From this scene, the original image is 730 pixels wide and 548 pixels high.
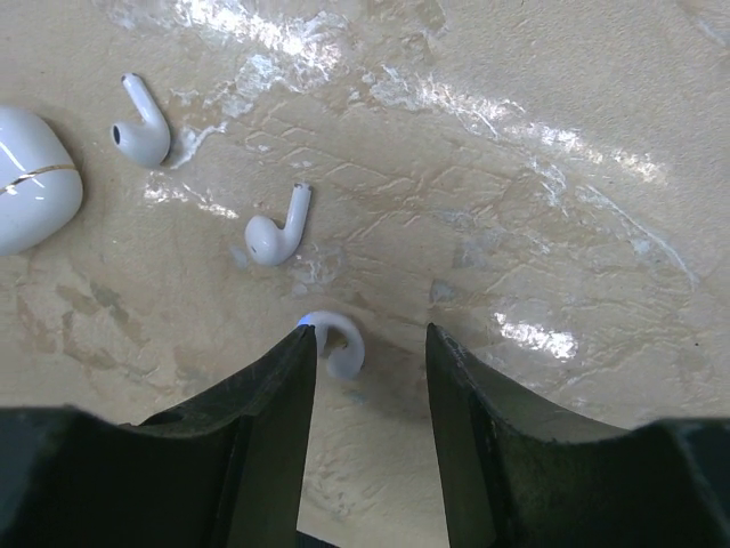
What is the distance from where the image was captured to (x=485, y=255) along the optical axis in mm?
155

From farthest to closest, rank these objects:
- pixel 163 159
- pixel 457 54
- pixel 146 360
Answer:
pixel 146 360 > pixel 163 159 > pixel 457 54

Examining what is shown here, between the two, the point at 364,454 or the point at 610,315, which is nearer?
the point at 610,315

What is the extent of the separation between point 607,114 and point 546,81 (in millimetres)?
22

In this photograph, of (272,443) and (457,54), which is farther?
(457,54)

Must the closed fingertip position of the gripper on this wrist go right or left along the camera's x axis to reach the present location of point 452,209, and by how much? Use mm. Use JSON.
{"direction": "right", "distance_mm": 28}

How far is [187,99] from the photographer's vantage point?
0.513ft

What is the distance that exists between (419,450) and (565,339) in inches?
2.77

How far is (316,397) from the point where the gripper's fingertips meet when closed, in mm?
45

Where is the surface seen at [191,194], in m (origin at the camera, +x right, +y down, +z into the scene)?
(-0.067, -0.032, 0.164)

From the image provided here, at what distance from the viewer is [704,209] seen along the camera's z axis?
14.2 cm

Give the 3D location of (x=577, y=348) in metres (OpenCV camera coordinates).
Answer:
(0.072, 0.024, 0.159)

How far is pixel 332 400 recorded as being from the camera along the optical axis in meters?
0.18

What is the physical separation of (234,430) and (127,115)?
142 millimetres

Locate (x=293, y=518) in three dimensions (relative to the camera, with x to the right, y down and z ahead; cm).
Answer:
(-2.0, 5.9, 11.0)

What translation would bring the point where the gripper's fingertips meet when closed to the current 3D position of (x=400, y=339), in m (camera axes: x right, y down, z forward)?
(0.011, 0.004, 0.017)

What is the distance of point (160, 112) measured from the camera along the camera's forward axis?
157mm

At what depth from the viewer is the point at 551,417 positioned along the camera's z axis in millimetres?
73

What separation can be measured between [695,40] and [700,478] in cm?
15.1

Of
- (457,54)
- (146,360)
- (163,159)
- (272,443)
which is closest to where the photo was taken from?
(272,443)

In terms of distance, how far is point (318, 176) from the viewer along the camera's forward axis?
0.513ft

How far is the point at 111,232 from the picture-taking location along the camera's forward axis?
17.2 cm

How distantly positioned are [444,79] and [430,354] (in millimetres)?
88

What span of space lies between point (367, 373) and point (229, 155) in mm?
95

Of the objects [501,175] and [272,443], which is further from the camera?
[501,175]

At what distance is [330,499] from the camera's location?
0.19 m

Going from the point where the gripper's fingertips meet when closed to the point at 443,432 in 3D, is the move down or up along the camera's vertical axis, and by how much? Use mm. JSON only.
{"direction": "down", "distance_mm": 20}
